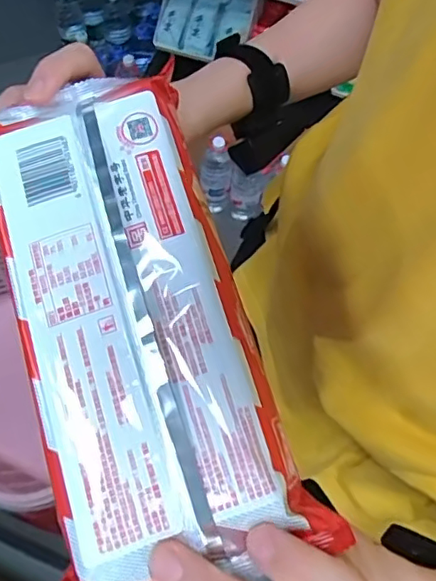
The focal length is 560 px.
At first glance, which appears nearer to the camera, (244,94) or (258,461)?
(258,461)

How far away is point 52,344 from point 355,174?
0.208 metres

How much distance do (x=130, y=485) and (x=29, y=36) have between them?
5.972 ft

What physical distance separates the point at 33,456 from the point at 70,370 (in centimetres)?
83.7

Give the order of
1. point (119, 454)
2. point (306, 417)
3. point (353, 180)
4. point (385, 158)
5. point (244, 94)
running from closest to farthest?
point (119, 454) → point (385, 158) → point (353, 180) → point (244, 94) → point (306, 417)

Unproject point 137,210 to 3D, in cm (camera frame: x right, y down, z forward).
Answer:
(-3.8, -3.9, 26.2)

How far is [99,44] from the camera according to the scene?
173.6cm

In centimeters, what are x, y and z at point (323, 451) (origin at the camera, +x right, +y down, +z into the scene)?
(8.4, 12.4, 47.6)

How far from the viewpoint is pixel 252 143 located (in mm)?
461

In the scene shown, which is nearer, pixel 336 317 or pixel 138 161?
pixel 138 161

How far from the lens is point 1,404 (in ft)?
3.357

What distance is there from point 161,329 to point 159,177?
7.2 cm

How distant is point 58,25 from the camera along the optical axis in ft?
5.714

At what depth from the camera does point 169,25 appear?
4.251 feet

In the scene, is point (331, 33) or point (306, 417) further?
point (306, 417)

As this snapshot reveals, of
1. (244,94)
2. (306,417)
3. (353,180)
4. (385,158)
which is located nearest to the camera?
(385,158)

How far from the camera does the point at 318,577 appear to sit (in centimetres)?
23.6

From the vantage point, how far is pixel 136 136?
269 mm

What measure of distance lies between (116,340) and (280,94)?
0.277 meters

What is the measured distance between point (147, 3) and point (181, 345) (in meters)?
1.896

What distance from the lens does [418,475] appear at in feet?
1.298

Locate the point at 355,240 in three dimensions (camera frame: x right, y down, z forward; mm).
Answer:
(85, -33, 350)

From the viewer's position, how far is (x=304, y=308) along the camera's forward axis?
1.371 feet
